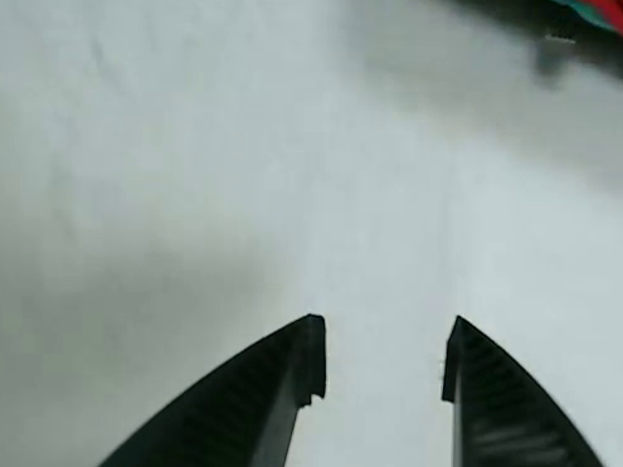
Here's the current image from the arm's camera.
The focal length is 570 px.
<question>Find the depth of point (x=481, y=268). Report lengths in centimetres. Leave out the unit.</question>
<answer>20.2</answer>
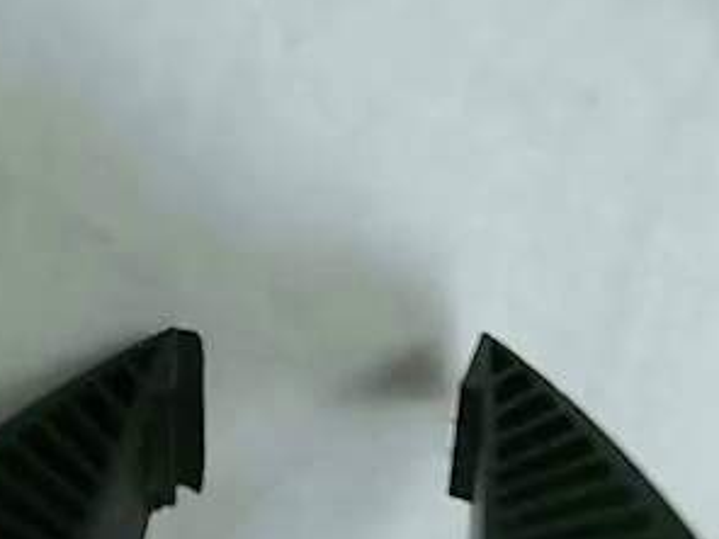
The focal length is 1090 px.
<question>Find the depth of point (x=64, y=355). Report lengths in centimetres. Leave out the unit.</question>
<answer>12.0</answer>
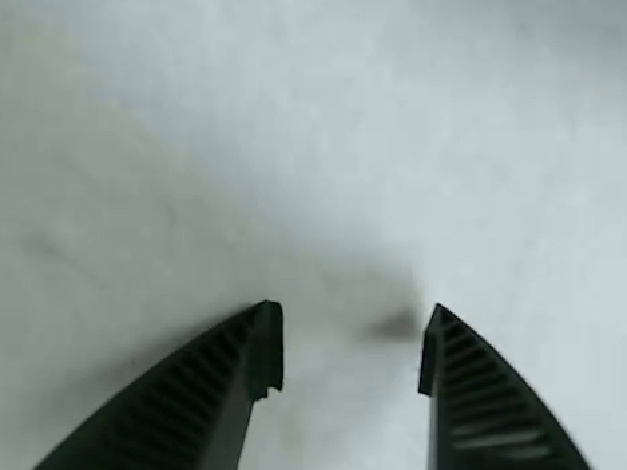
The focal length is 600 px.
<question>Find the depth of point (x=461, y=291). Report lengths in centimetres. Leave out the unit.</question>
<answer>12.9</answer>
